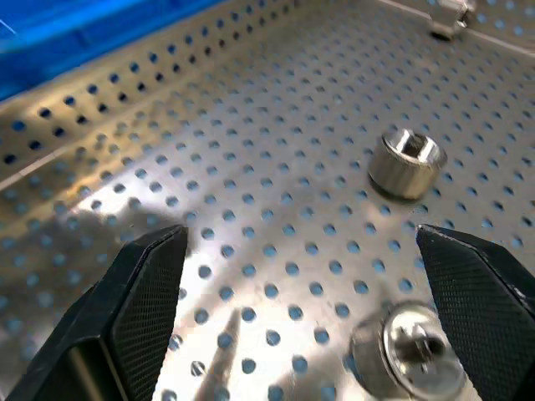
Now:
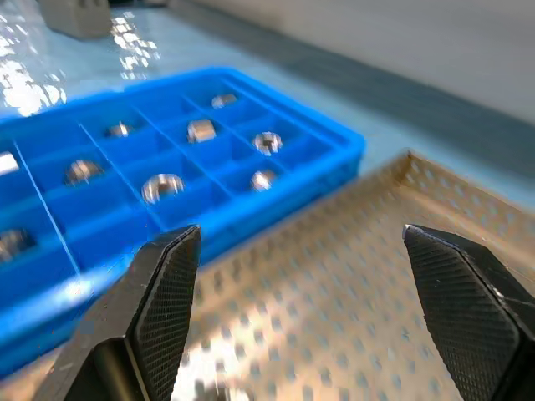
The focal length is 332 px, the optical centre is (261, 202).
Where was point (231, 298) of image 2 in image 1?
[191, 79]
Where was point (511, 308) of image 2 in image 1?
on the gripper
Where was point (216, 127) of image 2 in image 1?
out of view
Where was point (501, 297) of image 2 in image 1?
on the gripper
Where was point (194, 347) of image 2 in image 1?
[160, 114]
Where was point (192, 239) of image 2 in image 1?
on the gripper
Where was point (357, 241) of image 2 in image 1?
[309, 32]
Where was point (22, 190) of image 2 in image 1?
out of view
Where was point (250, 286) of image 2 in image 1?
[207, 71]
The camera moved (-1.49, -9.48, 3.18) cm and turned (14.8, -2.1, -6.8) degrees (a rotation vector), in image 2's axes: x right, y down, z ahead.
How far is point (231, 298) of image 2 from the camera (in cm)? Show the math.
Match in image 1: (191, 79)
Lens distortion: small
Without the rotation = (191, 79) rotated by (-14.8, 2.1, 6.8) degrees = (217, 164)
Shift in y = 164 - 298 = -134 px
Pixels from centre = 164 - 202 = -38 px
Depth = (focal length * move down - pixels from centre * move ahead) / shift = (332 * (-9.48) - (-38) * 3.18) / (-134) = (-3147.36 - (-120.84)) / (-134) = -3026.52 / (-134) = 22.6 cm
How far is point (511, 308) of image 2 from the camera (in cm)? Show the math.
Match in image 1: it moves with the camera, so can't triangulate
Depth ~ 6.1 cm
